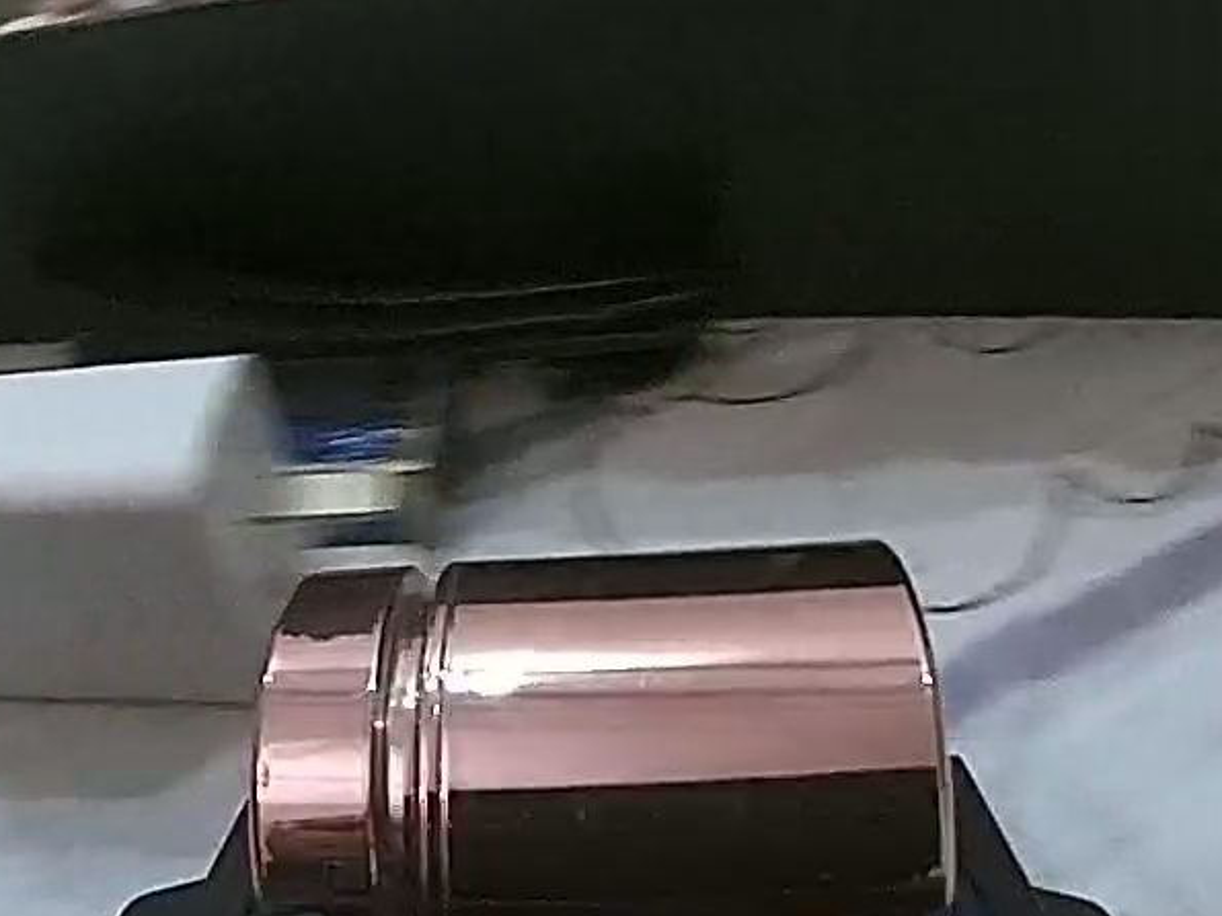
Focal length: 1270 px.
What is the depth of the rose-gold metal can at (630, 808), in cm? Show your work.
Actual size ≈ 5.3 cm
Endpoints: (249, 827), (946, 793)
Size in pixels = √((946 - 249)² + (827 - 793)²) = 698 px
Distance from the camera = focal length × actual size / size in pixels = 1270 × 5.3 / 698 = 9.6 cm
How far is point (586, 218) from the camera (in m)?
0.16
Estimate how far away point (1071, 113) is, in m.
0.14
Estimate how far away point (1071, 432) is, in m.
0.15
